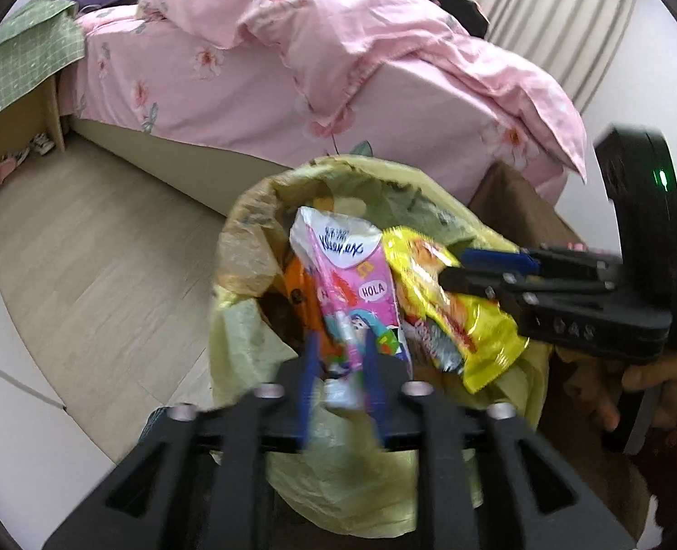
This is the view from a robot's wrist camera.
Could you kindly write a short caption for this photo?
Snack wrappers in a lined bin beside a bed
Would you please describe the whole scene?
A bin lined with a pale yellow-green plastic bag holds several colourful wrappers, including a pink and white one and a yellow one. Behind it is a bed with pink floral bedding on a light wood-look floor. Black gripper jaws are in the foreground, and a hand holds another black device at the right.
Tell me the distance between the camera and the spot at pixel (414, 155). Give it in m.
0.438 m
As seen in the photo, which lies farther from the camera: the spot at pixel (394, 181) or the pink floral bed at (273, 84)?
the pink floral bed at (273, 84)
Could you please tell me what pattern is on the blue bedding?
The bedding is pink, with flowers.
